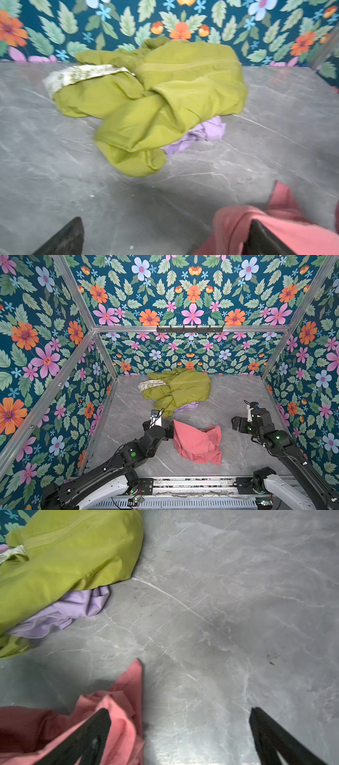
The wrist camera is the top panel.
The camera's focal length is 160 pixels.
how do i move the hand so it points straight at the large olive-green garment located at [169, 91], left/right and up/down Move 0.4 in right and 0.8 in up.
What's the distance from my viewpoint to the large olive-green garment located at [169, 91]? It's roughly 11.3 in from the lens.
